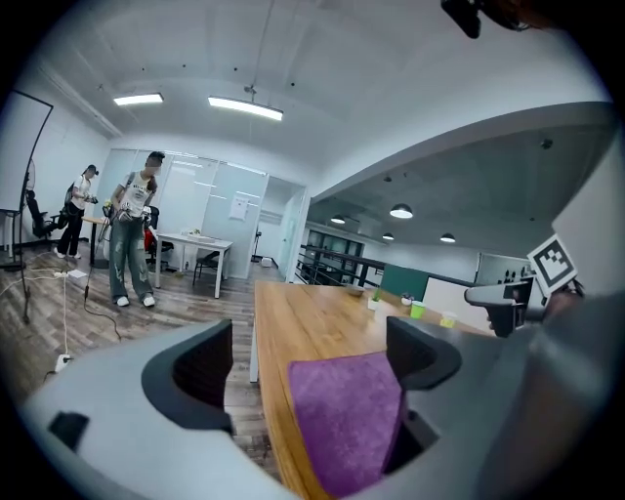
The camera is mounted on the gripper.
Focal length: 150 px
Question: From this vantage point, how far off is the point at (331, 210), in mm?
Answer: 5050 mm

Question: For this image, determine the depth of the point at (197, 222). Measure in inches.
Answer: 101.4 in

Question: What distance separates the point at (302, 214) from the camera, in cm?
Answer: 339.2 cm

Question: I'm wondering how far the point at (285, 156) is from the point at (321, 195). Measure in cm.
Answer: 127.0 cm

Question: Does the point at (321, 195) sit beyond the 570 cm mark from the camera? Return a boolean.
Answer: False

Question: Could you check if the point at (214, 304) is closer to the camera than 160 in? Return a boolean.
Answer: True

